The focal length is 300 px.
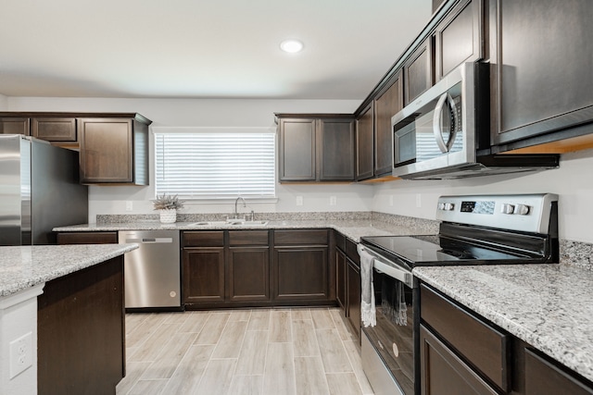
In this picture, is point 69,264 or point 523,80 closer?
point 523,80

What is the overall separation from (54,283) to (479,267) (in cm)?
174

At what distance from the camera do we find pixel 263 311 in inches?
125

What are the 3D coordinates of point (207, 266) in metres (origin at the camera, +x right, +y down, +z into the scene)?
(-0.95, 0.74, 3.18)

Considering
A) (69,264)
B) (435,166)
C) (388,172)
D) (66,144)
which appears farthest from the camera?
(66,144)

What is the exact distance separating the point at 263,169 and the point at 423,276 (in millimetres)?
2908

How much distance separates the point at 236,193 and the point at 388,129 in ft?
6.91

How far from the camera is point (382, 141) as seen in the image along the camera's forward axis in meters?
2.57

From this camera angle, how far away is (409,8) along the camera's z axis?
2.06 metres

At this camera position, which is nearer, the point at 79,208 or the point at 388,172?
the point at 388,172

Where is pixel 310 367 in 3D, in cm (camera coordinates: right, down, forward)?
(10, 120, 212)

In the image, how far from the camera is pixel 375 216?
372 centimetres

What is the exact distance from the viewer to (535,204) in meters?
1.30

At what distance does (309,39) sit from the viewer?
2.41 m

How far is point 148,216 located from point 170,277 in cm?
100

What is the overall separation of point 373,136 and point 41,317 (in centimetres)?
259

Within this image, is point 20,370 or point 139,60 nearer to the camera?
point 20,370

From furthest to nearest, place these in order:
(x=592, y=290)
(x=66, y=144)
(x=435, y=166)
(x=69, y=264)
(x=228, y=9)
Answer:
(x=66, y=144) → (x=228, y=9) → (x=435, y=166) → (x=69, y=264) → (x=592, y=290)

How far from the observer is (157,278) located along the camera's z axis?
3.13 meters

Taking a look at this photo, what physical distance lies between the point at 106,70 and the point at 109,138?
2.41ft

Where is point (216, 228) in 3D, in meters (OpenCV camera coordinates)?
(-0.85, 0.33, 3.18)

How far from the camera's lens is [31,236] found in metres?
2.79

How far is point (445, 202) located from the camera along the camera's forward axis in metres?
2.03
